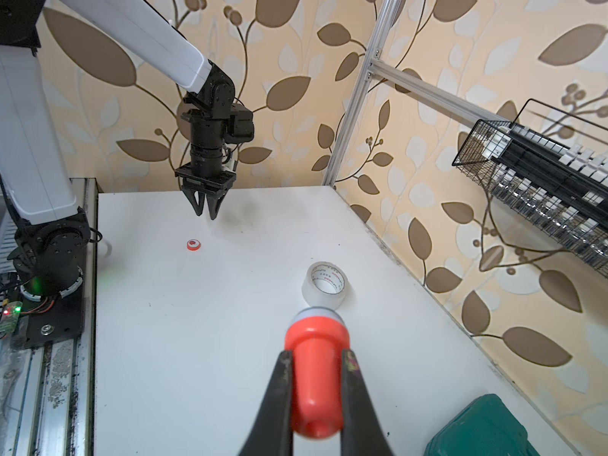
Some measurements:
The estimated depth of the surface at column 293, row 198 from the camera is 34in.
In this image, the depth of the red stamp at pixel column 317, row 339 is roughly 4in.
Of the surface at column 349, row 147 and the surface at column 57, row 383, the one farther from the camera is the surface at column 349, row 147.
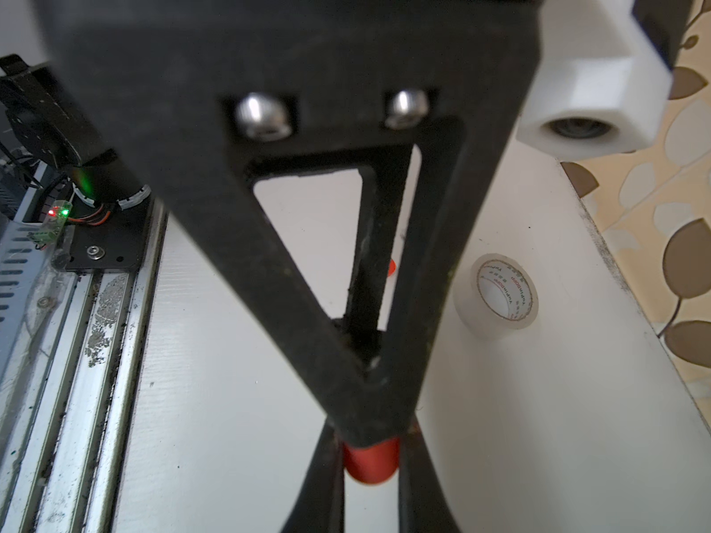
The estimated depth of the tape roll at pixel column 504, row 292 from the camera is 16in.
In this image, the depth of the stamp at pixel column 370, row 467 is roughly 3in.
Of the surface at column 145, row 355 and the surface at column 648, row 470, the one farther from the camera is the surface at column 648, row 470.
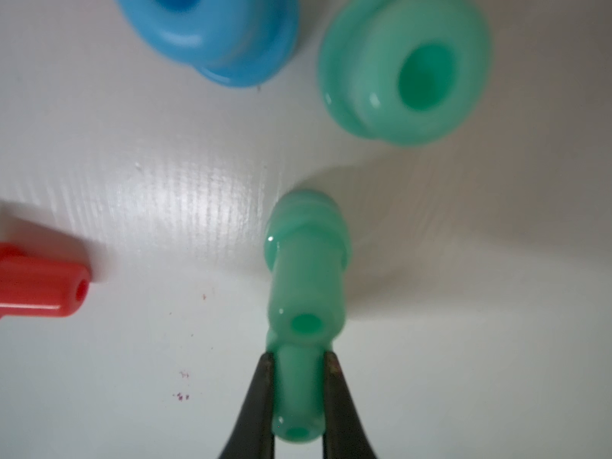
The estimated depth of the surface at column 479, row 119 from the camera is 3in.
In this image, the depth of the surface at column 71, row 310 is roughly 3in.
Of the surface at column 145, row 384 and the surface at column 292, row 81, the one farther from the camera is the surface at column 145, row 384.
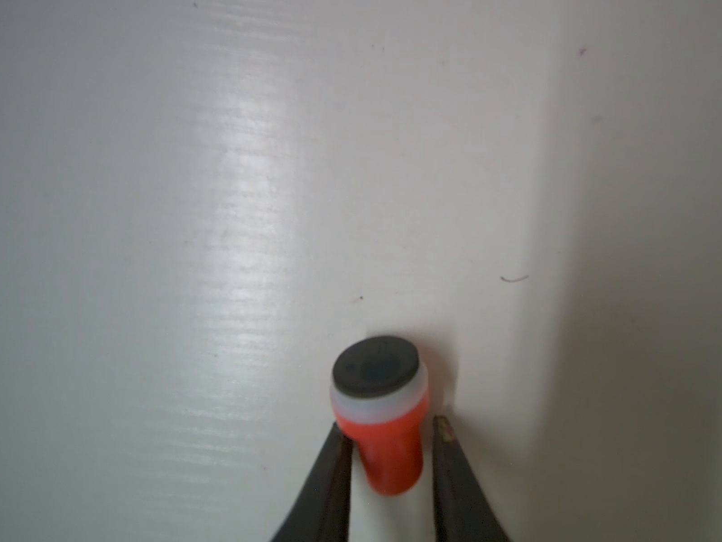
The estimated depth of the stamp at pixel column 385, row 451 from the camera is 3in.
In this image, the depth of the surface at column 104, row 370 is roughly 4in.
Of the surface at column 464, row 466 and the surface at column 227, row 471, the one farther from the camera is the surface at column 227, row 471.
